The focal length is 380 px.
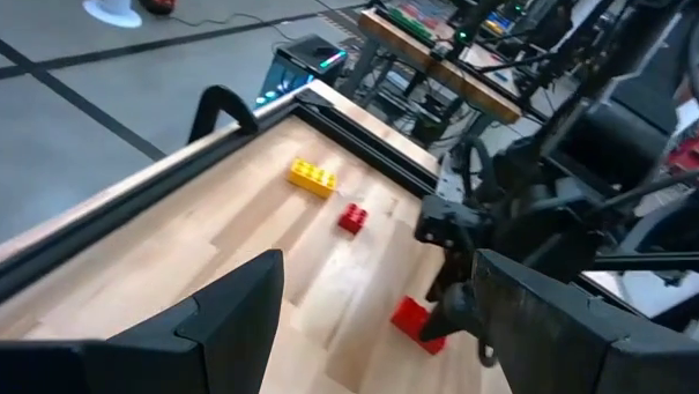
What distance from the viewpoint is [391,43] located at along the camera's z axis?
5.169 ft

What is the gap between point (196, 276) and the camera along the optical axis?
1.166 feet

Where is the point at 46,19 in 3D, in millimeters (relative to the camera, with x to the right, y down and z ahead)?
(-1593, -936, 1958)

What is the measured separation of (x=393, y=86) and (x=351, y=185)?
2.407 metres

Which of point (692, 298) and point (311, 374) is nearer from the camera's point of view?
point (311, 374)

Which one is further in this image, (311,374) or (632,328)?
(311,374)

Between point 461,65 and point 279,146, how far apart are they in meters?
1.263

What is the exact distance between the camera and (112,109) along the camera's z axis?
1.711 metres

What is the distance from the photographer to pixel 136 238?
0.353 meters

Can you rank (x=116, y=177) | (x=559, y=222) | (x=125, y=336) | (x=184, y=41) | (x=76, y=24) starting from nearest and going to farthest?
(x=125, y=336)
(x=559, y=222)
(x=116, y=177)
(x=76, y=24)
(x=184, y=41)

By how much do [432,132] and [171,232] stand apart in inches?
96.88

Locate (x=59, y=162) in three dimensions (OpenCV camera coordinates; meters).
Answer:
(-1.081, -0.129, 1.378)

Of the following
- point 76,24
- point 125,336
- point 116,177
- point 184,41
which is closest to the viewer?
point 125,336

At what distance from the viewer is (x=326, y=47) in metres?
1.969

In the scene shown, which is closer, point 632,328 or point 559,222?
point 632,328

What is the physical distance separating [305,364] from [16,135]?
162.7cm

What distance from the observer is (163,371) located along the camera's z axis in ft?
0.155

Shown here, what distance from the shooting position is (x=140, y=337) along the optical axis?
0.058 meters

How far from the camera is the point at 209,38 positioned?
2652 mm

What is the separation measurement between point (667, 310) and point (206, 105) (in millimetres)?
805

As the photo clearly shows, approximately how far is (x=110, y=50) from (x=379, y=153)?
2.037 m

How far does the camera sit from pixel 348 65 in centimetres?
205.6

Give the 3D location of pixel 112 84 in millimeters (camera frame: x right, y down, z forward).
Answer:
(-1170, -554, 1836)
